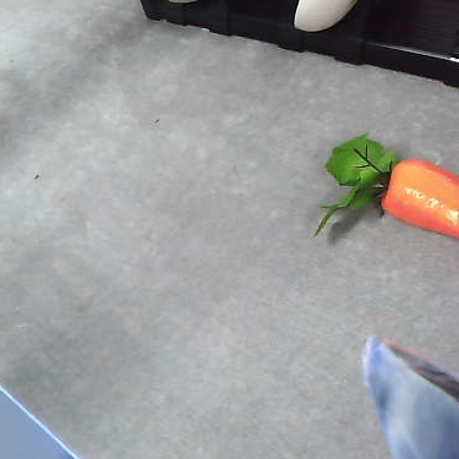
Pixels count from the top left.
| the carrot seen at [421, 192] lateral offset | right by 153 mm |
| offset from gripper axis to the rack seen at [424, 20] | right by 207 mm, up by 80 mm |
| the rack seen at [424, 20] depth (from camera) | 469 mm |
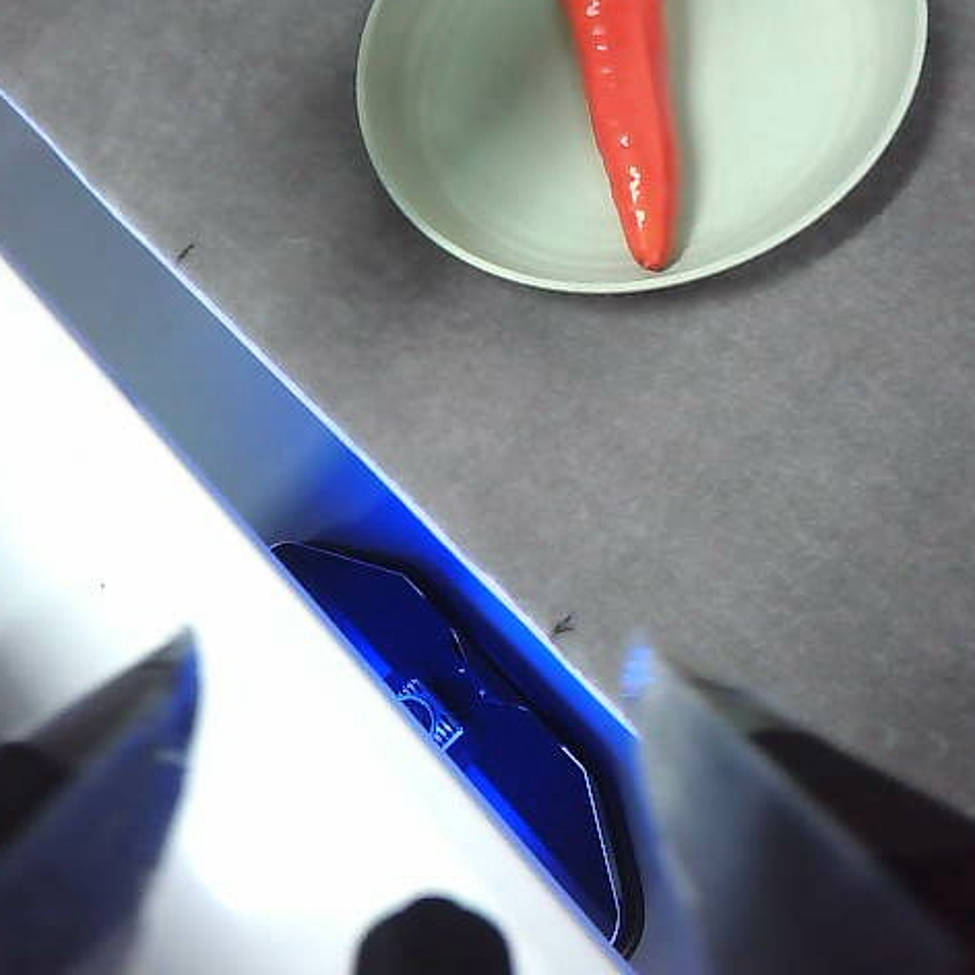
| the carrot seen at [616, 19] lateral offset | right by 70 mm |
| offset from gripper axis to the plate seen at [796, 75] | right by 136 mm, up by 85 mm |
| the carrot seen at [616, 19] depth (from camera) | 328 mm |
